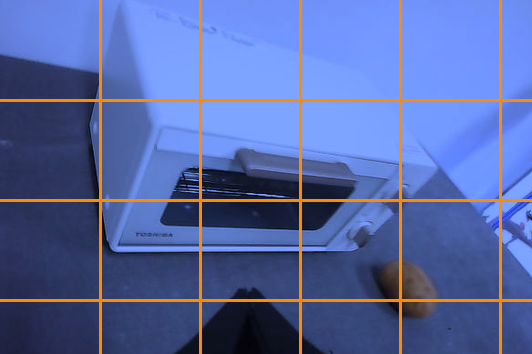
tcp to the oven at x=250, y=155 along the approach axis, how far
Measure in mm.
260
